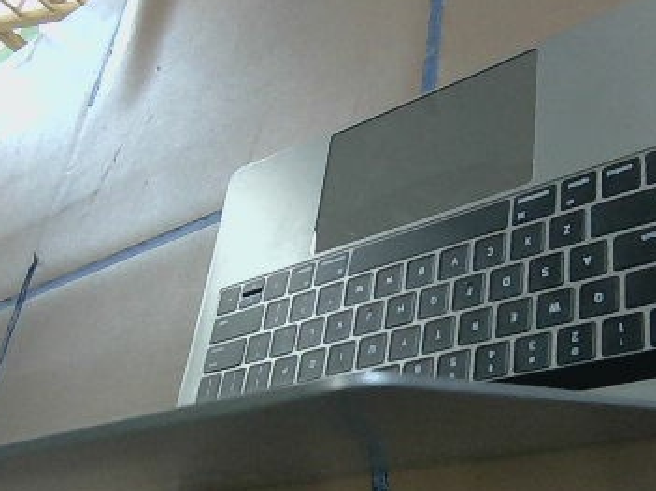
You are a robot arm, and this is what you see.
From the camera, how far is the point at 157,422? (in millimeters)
180
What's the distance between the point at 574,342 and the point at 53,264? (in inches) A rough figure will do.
19
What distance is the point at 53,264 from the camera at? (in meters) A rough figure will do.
0.70
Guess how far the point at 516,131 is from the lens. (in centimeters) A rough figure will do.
42
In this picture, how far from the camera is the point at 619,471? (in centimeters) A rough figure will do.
30
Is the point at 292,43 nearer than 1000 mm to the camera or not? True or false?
true
